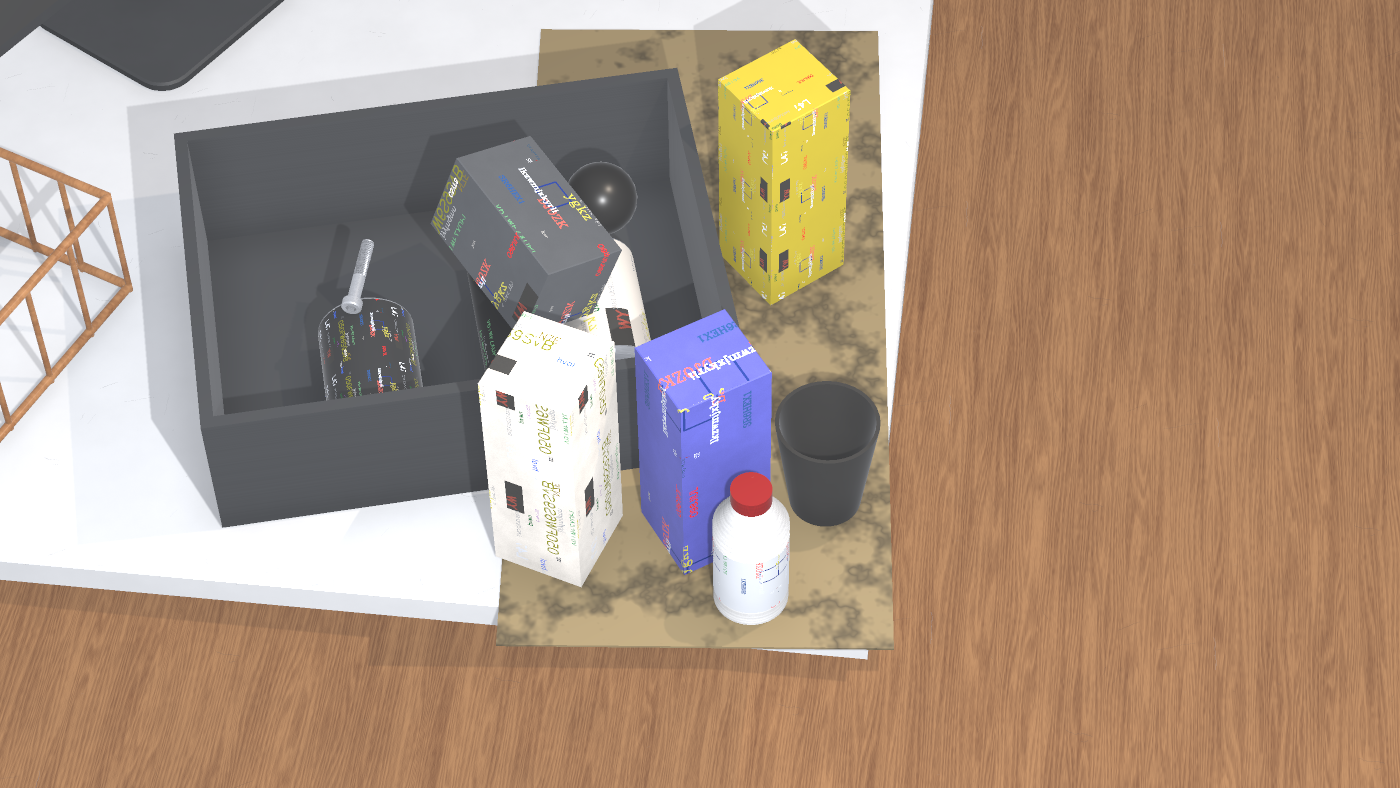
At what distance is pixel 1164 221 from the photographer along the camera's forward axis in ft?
11.718

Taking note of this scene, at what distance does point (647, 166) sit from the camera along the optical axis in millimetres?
2508

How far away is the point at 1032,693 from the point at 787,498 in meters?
0.915

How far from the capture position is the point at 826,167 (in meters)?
2.360

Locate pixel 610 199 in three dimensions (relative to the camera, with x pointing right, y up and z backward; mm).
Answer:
(-69, 149, -2355)

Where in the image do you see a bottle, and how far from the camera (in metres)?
(751, 552), 2.177 metres

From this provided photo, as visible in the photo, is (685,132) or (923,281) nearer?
(685,132)

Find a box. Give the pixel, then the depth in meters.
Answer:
[698,429], 2.150 meters

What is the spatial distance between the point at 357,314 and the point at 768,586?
390 mm

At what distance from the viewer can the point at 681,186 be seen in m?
2.441

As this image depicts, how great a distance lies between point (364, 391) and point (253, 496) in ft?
0.373

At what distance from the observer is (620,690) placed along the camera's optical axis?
316.8cm

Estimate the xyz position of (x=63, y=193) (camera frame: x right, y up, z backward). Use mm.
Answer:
(-498, 157, -2401)

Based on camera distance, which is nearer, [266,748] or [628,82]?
[628,82]

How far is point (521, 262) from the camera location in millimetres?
2267

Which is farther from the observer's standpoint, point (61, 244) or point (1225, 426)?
point (1225, 426)

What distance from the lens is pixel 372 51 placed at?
2629mm

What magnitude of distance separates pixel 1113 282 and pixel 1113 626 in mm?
480

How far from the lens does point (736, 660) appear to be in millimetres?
3190
